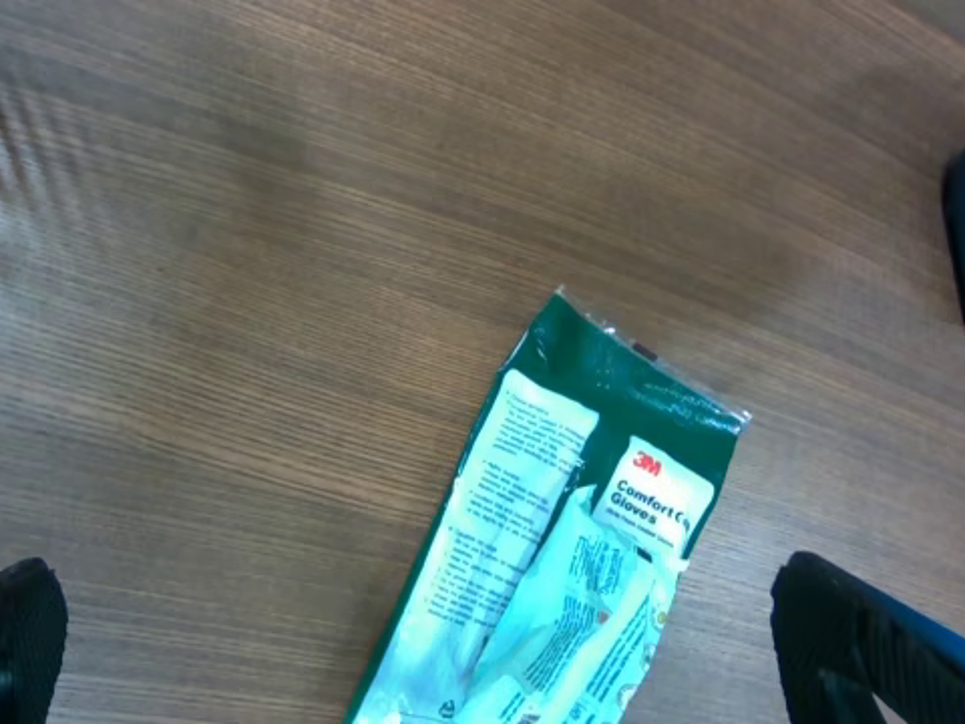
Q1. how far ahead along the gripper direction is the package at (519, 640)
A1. 13 centimetres

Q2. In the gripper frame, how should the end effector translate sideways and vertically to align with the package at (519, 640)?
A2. Right 4 centimetres, then down 16 centimetres

